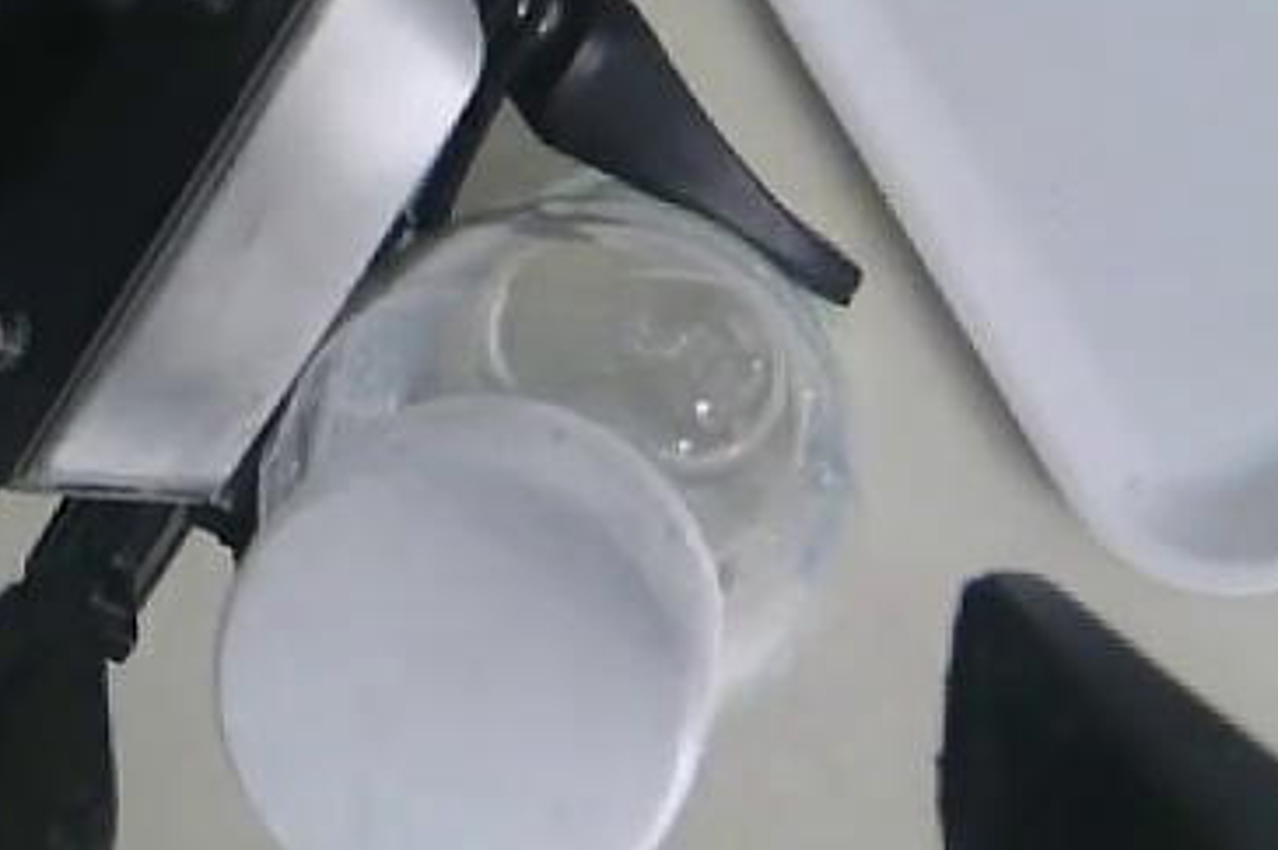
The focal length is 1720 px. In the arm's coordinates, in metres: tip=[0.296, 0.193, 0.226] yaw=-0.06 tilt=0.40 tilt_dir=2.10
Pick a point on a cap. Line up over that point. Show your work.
Cap: pixel (463, 662)
Where the gripper would land: (568, 664)
Gap right in the picture ≈ -0.008 m
Gap up in the picture ≈ 0.000 m
Picture right, in the arm's axes = (cos(yaw), sin(yaw)) = (cos(-0.06), sin(-0.06)) = (0.998, -0.060)
Picture up, in the arm's axes = (-sin(yaw), cos(yaw)) = (0.060, 0.998)
Move = gap right × picture right + gap up × picture up = -0.008 × (0.998, -0.060) + 0.000 × (0.060, 0.998) = (-0.008, 0.000) m
Target = tip + move = (0.296, 0.193) + (-0.008, 0.000) = (0.288, 0.193) m
Distance to move = √((-0.008)² + 0.000²) = 0.008 m
Lined up before the move (within 0.02 m)? 0.008 < 0.02, so yes
